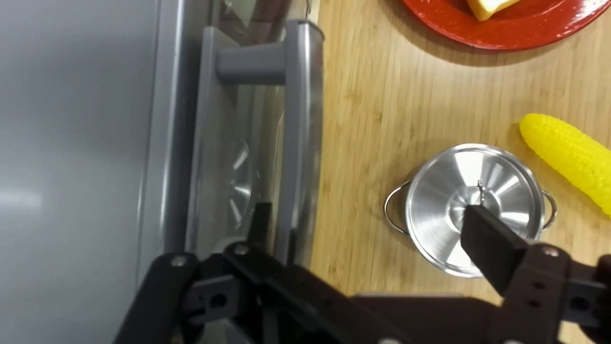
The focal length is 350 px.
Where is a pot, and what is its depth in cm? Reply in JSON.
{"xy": [441, 210], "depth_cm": 31.8}
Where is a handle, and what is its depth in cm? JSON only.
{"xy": [300, 144], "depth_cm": 13.0}
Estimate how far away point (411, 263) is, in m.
0.383
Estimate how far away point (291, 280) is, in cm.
9.2
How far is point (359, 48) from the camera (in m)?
0.389
